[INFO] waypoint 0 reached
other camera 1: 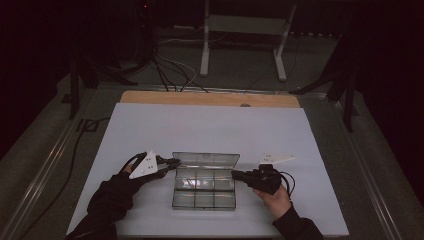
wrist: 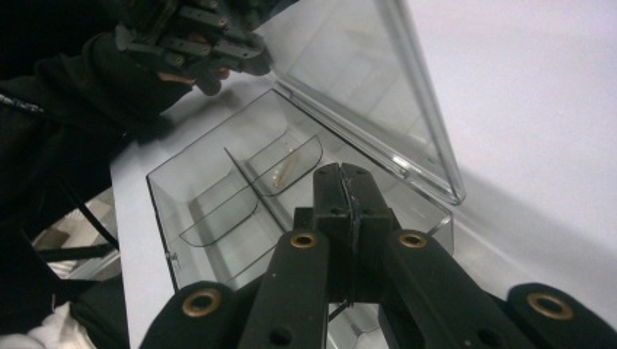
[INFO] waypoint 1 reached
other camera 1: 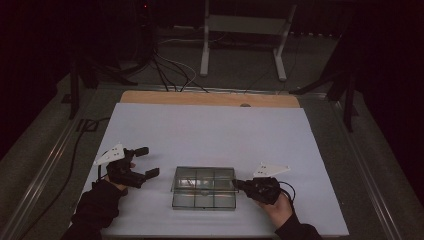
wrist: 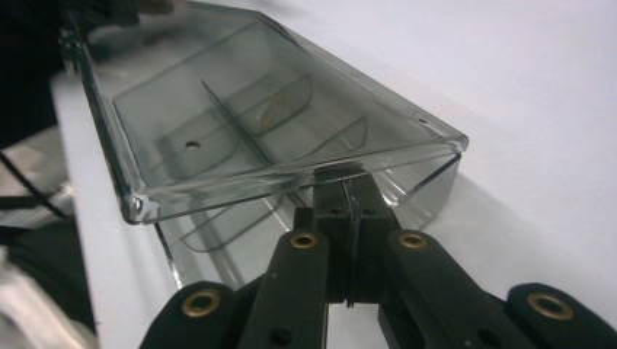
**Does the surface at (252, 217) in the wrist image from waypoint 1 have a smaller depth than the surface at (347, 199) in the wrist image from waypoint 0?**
no

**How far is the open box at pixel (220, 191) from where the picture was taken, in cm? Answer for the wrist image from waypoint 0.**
26.9 cm

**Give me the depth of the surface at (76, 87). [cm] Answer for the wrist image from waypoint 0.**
32.0 cm

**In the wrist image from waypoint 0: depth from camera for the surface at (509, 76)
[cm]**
23.2 cm

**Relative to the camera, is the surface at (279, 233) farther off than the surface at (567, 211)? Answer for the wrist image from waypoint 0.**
yes

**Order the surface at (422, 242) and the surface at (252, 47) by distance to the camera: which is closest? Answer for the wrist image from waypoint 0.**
the surface at (422, 242)

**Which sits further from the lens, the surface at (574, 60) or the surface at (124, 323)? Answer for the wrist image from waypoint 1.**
the surface at (574, 60)

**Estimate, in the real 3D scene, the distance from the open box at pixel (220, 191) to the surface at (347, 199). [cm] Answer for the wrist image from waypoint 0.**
20.2 cm

